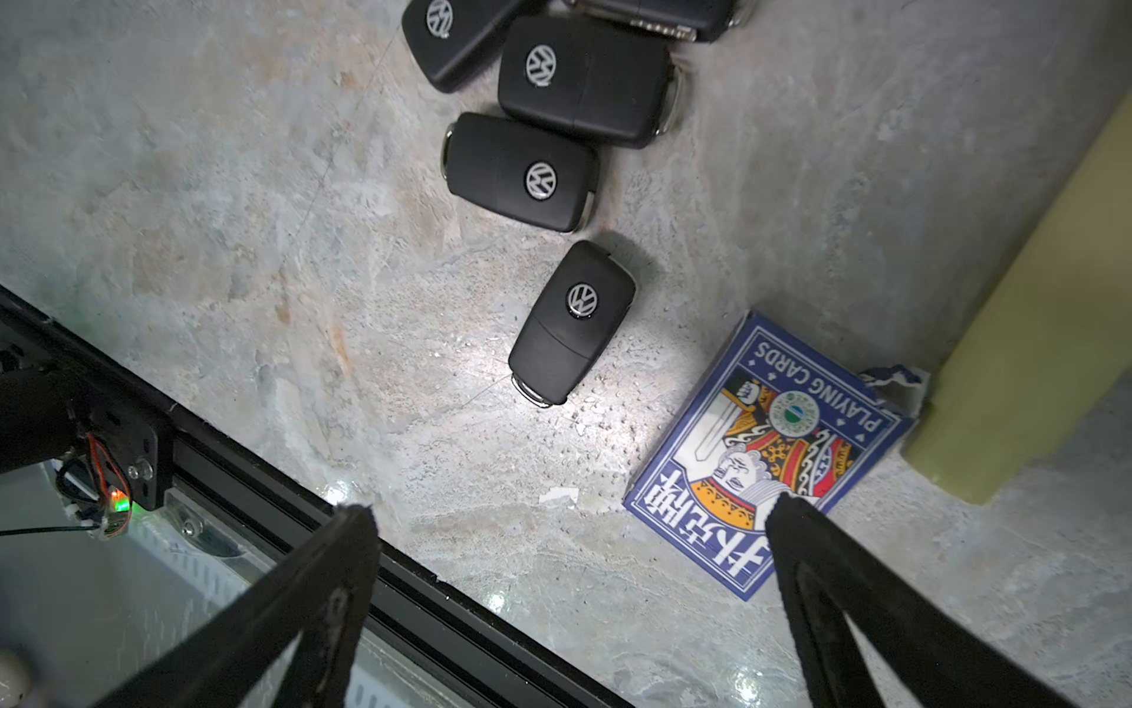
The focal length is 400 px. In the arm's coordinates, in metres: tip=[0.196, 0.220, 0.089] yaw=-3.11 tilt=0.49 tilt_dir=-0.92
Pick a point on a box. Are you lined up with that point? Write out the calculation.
Box: at (780, 426)
Where the gripper would land: (629, 458)
Gap right in the picture ≈ 0.057 m
Gap up in the picture ≈ 0.022 m
Picture right, in the arm's axes = (cos(yaw), sin(yaw)) = (cos(-3.11), sin(-3.11)) = (-1.000, -0.032)
Picture up, in the arm's axes = (-sin(yaw), cos(yaw)) = (0.032, -1.000)
Move = gap right × picture right + gap up × picture up = 0.057 × (-1.000, -0.032) + 0.022 × (0.032, -1.000) = (-0.056, -0.024) m
New position = tip + move = (0.196, 0.220) + (-0.056, -0.024) = (0.140, 0.196) m
Length of the move = √((-0.056)² + (-0.024)²) = 0.061 m
Lined up (within 0.02 m)? 0.061 ≥ 0.02, so no
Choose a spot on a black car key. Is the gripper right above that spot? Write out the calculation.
Black car key: at (587, 296)
Where the gripper would land: (629, 458)
Gap right in the picture ≈ -0.016 m
Gap up in the picture ≈ 0.067 m
Picture right, in the arm's axes = (cos(yaw), sin(yaw)) = (cos(-3.11), sin(-3.11)) = (-1.000, -0.032)
Picture up, in the arm's axes = (-sin(yaw), cos(yaw)) = (0.032, -1.000)
Move = gap right × picture right + gap up × picture up = -0.016 × (-1.000, -0.032) + 0.067 × (0.032, -1.000) = (0.018, -0.066) m
New position = tip + move = (0.196, 0.220) + (0.018, -0.066) = (0.214, 0.154) m
Length of the move = √(0.018² + (-0.066)²) = 0.068 m
Lined up (within 0.02 m)? 0.068 ≥ 0.02, so no
